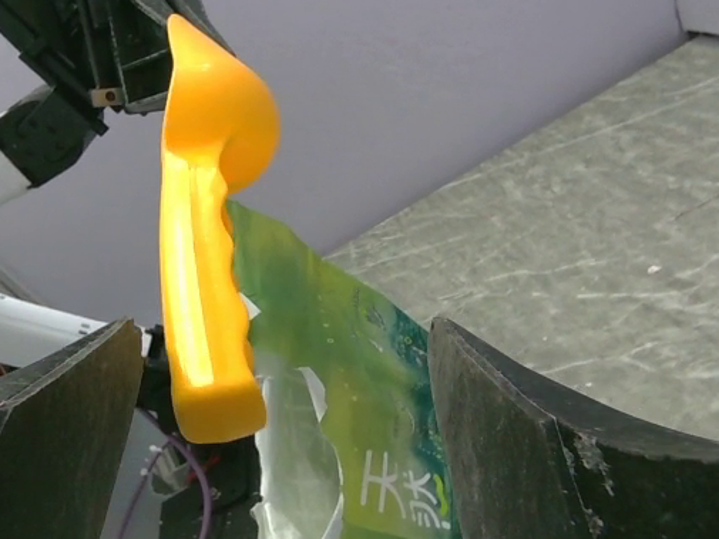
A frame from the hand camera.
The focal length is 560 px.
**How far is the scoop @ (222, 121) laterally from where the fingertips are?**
26 mm to the left

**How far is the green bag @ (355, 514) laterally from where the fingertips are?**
30 mm to the right

